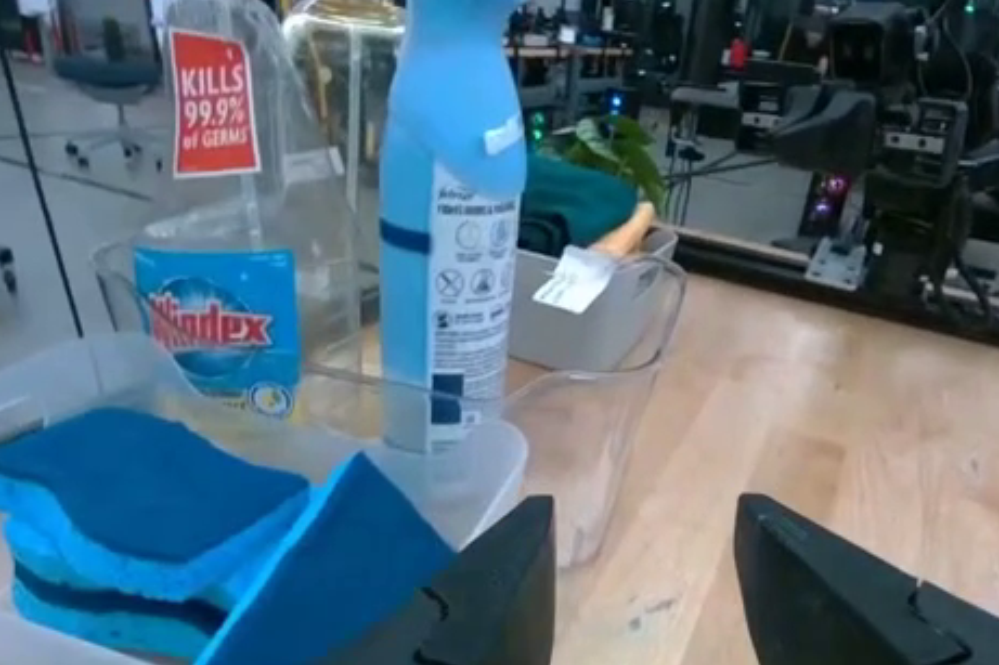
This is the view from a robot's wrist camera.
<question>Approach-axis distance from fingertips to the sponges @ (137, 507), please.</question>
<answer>4 inches</answer>
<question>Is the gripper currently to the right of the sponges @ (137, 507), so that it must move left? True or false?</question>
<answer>true</answer>
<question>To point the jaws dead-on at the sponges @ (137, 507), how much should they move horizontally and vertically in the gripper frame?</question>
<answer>left by 6 inches / down by 2 inches</answer>
